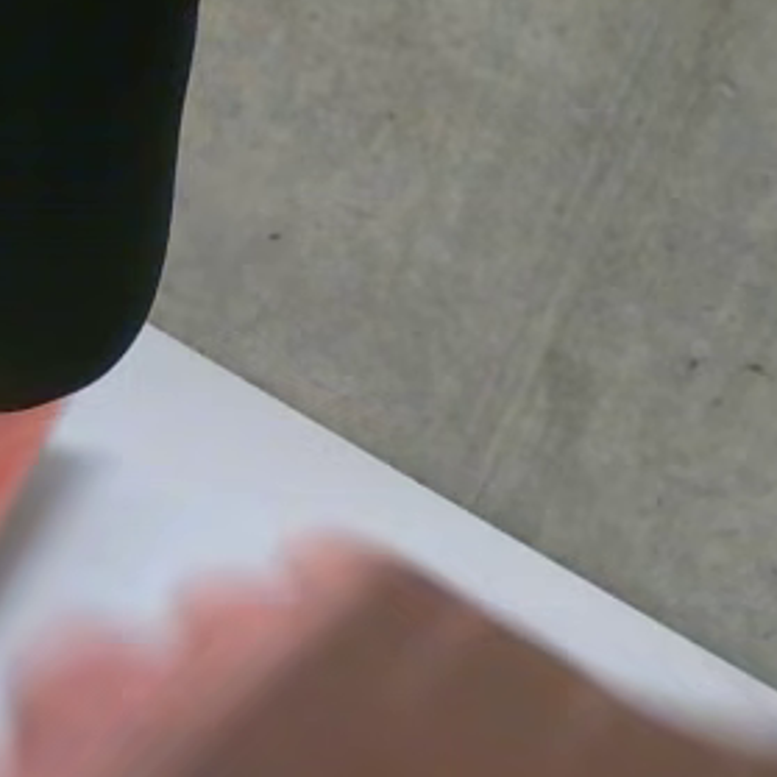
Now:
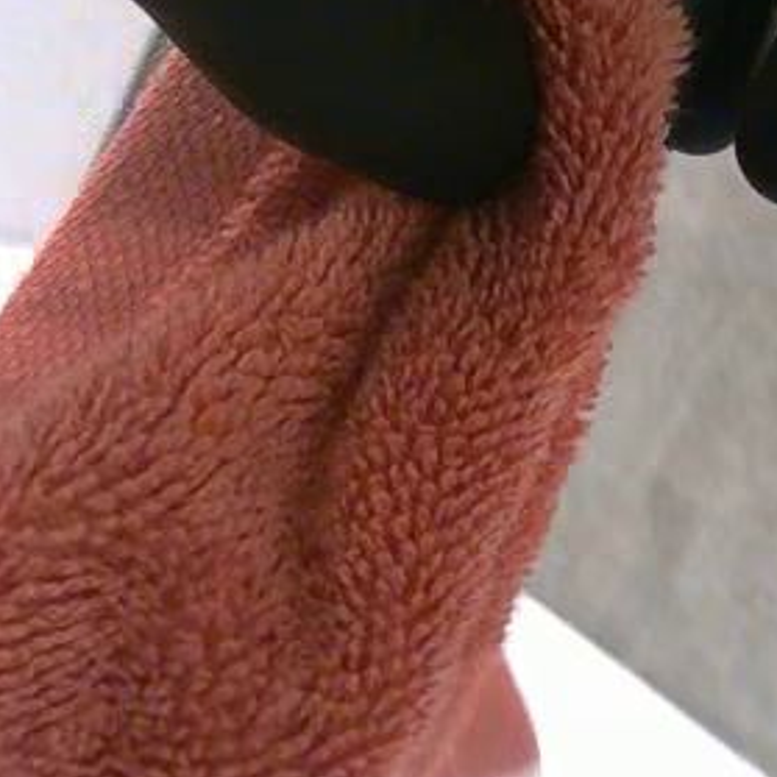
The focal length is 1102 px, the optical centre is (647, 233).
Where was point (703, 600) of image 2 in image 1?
[611, 470]
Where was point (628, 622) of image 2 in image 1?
[534, 504]
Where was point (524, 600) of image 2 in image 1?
[421, 489]
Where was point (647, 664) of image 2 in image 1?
[558, 545]
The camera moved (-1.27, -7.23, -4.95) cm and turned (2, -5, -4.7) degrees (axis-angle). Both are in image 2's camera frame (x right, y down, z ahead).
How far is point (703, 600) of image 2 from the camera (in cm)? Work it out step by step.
In image 1: (611, 470)
Lens distortion: small
Without the rotation = (611, 470) rotated by (-2, 5, 4.7) degrees = (686, 511)
Shift in y = 511 - 600 = -89 px
Pixels from centre = 511 - 233 = 278 px
Depth = (focal length · move down - pixels from centre · move ahead) / shift = (1102 · (-7.23) - 278 · (-4.95)) / (-89) = (-7967.46 - (-1376.1)) / (-89) = -6591.36 / (-89) = 74.1 cm
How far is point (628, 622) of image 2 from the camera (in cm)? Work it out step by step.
In image 1: (534, 504)
Lens distortion: small
Without the rotation = (534, 504) rotated by (-2, 5, 4.7) degrees = (606, 537)
Shift in y = 537 - 622 = -85 px
Pixels from centre = 537 - 233 = 304 px
Depth = (focal length · move down - pixels from centre · move ahead) / shift = (1102 · (-7.23) - 304 · (-4.95)) / (-85) = (-7967.46 - (-1504.8)) / (-85) = -6462.66 / (-85) = 76.0 cm
